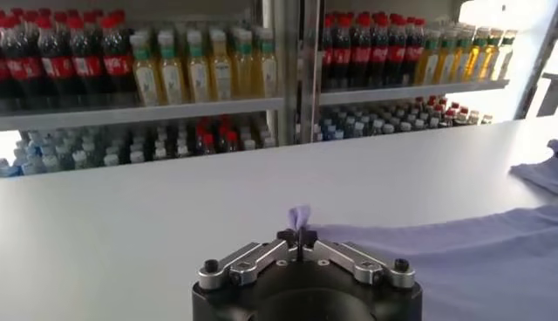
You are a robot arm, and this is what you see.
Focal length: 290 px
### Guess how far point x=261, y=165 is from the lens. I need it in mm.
378mm

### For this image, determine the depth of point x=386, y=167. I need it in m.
0.379m

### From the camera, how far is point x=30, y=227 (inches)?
10.6in

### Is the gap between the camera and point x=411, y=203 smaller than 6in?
No

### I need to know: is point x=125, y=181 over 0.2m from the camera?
Yes

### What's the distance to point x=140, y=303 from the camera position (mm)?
202mm

